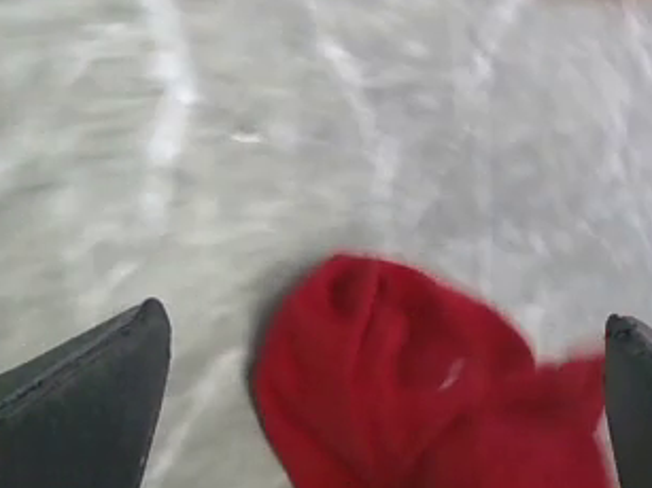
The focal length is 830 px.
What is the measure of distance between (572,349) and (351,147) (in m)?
0.273

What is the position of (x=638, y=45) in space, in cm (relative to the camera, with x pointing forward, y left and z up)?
(78.8, -30.8, 19.6)

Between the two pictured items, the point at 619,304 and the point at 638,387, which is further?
the point at 619,304

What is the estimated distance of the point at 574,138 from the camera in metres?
0.677

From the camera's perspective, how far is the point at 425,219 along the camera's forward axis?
53.0 centimetres

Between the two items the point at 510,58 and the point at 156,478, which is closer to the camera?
the point at 156,478

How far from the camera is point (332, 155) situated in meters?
0.476

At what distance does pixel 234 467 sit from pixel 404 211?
0.191 metres

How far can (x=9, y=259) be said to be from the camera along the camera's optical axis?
1.129 ft

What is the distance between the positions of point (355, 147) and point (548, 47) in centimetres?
26.1

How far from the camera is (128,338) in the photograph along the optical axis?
0.133 m

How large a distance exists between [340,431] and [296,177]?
137 millimetres

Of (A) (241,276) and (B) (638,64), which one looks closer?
(A) (241,276)

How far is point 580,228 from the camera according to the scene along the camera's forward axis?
671mm

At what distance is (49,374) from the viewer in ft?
0.365

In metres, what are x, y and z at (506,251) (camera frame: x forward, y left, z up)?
(0.589, -0.130, -0.005)

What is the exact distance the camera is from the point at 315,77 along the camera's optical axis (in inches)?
18.61

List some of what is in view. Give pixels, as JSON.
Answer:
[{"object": "red shirt", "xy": [419, 461]}]
